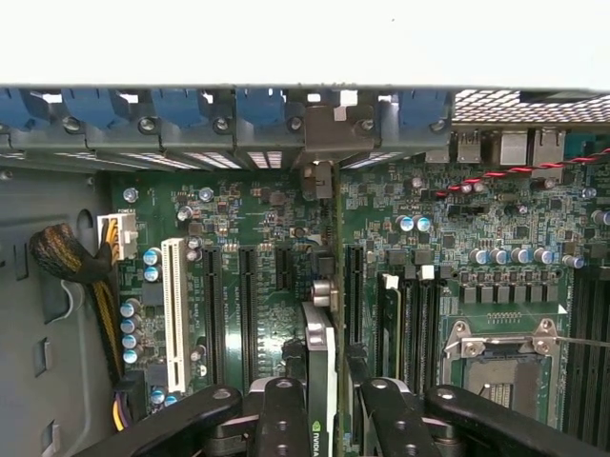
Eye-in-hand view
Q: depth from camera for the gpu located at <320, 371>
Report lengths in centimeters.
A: About 14 cm.
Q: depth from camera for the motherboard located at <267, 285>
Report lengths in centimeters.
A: About 22 cm.
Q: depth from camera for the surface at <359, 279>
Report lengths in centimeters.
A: About 22 cm.
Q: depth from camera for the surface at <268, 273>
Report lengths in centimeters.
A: About 22 cm.
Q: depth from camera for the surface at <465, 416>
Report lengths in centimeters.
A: About 9 cm.
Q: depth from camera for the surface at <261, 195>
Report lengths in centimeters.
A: About 21 cm.
